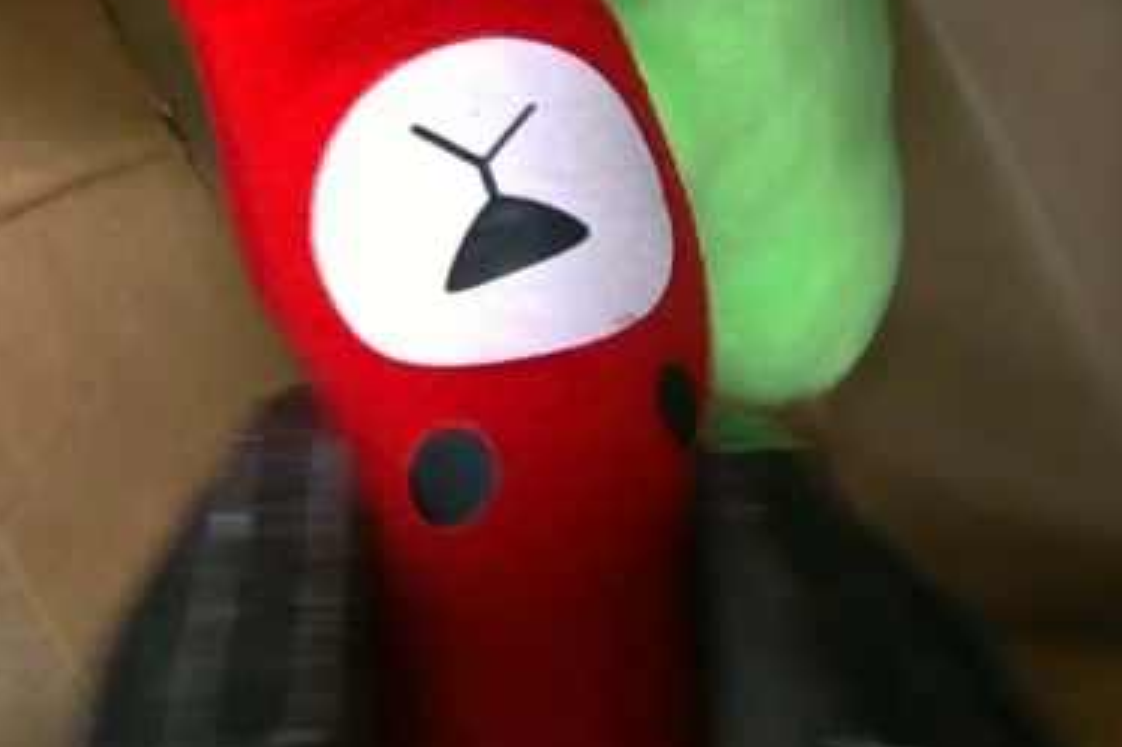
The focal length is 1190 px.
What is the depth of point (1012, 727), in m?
0.066
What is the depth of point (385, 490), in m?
0.078
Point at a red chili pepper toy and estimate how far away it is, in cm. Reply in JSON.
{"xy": [472, 316], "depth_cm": 7.8}
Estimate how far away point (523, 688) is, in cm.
7.7
